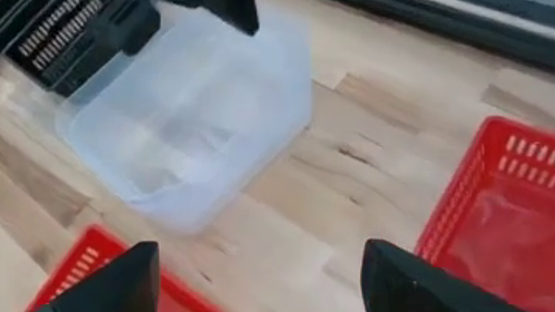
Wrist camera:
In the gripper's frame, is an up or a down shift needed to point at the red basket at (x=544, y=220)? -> down
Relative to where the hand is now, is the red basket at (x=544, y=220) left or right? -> right
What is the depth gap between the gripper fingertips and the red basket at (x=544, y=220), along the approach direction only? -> 9.5 in
